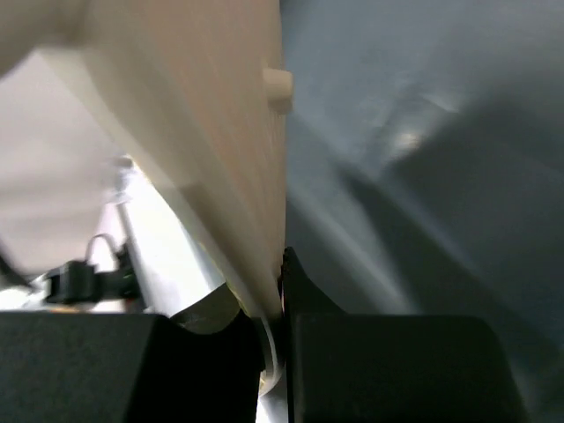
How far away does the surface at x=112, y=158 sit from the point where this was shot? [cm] Looks like 85.9 cm.
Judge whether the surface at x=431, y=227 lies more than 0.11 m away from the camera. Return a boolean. true
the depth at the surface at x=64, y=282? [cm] 63.3 cm from the camera.
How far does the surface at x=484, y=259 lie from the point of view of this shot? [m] 0.238 m.
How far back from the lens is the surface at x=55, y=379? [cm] Somewhere near 3.0 cm.
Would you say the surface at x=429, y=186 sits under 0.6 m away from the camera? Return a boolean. true
